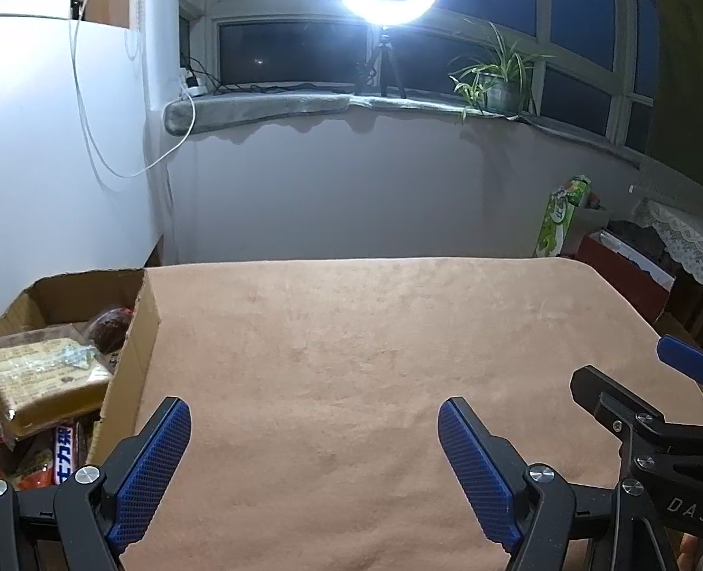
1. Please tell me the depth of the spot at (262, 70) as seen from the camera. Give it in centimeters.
129.0 centimeters
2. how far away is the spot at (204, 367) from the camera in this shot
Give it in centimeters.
28.5 centimeters
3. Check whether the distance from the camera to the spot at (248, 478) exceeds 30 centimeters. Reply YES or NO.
NO
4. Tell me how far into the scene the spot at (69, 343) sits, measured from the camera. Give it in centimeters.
21.7 centimeters
